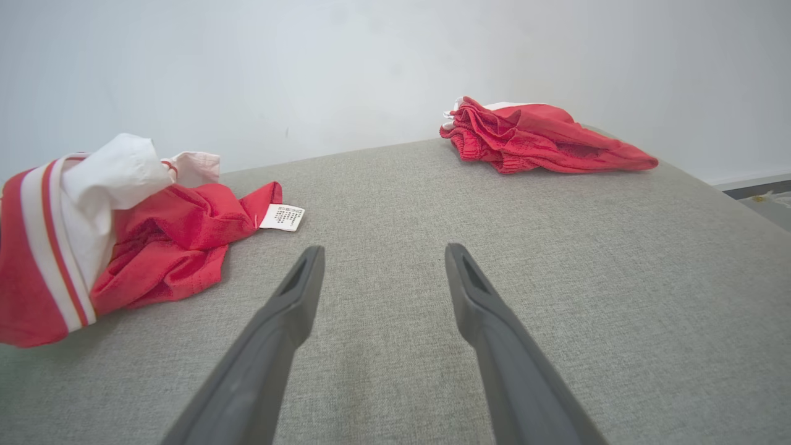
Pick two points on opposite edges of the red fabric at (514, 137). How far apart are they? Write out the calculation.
Real size ≈ 21.0 cm
Endpoints: (440, 131), (639, 149)
Apparent size = √((639 − 440)² + (149 − 131)²) = 200 px
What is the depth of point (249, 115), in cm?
53.0
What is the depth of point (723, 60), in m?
0.55
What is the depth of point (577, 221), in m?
0.24
